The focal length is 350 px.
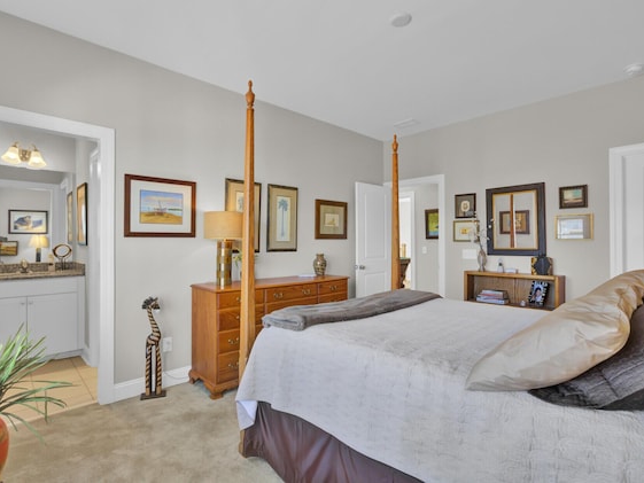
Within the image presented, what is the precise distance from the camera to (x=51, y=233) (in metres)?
4.16

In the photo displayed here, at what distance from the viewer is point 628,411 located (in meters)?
0.95

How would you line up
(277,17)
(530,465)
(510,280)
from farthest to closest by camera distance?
(510,280) → (277,17) → (530,465)

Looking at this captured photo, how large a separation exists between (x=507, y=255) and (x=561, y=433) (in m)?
3.33

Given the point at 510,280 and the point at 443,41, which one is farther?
the point at 510,280

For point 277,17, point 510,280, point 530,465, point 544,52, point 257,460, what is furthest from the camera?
point 510,280

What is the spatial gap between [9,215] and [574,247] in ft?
19.8

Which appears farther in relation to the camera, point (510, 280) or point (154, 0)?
point (510, 280)

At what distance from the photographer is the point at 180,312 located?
310 centimetres

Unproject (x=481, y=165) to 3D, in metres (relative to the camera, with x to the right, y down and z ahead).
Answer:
(1.85, -0.88, 4.17)

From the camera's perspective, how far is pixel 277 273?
3.84 m

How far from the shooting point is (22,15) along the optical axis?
7.60 ft

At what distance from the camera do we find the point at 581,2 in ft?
7.34

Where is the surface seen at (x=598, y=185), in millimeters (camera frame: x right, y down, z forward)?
(2609, -532, 3431)

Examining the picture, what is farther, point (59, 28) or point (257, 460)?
point (59, 28)

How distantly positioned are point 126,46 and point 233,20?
96 cm

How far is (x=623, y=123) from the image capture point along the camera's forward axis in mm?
3292

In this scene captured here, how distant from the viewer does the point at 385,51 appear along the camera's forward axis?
2779 millimetres

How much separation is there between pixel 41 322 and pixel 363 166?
4.11m

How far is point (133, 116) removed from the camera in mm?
2850

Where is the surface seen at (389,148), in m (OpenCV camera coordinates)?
(0.96, -1.34, 5.12)

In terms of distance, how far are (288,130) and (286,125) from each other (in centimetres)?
6

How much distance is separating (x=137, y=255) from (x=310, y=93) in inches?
87.8
